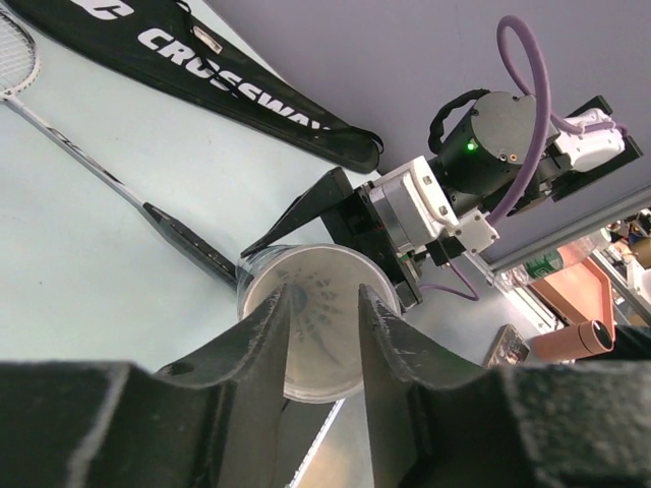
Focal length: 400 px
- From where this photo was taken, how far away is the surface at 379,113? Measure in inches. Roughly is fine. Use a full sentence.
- From the lens, the surface at 379,113 is about 33 in away.
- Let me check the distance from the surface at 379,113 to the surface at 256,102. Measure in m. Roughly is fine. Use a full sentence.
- Measured in 3D, the distance from the surface at 379,113 to the surface at 256,102 is 0.26 m.
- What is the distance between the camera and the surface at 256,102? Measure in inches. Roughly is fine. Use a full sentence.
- The z-distance from the camera to the surface at 256,102 is 29 in.
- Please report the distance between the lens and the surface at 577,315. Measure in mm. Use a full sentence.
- Relative to the camera, the surface at 577,315 sits at a depth of 966 mm.
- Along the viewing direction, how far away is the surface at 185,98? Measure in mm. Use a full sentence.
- The estimated depth of the surface at 185,98 from the camera is 666 mm.
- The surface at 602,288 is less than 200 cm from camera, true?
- yes
